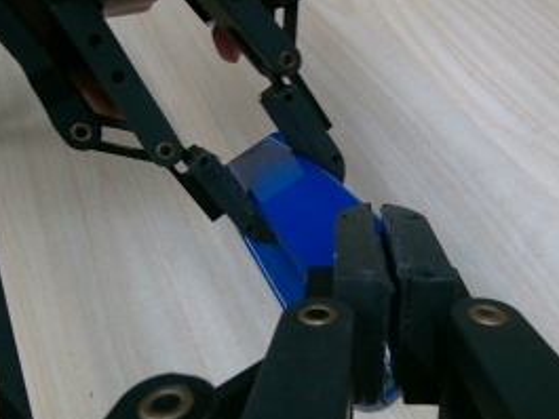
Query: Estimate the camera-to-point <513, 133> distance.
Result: Approximately 21.3 cm
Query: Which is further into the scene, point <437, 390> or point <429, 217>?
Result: Point <429, 217>
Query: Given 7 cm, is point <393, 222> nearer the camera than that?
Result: No
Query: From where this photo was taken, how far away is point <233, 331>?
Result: Approximately 20.9 cm
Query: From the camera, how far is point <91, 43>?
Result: Approximately 13.2 cm
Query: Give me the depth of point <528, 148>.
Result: Approximately 20.8 cm
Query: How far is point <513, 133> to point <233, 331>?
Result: Approximately 16.3 cm
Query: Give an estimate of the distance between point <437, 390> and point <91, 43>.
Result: Approximately 12.3 cm
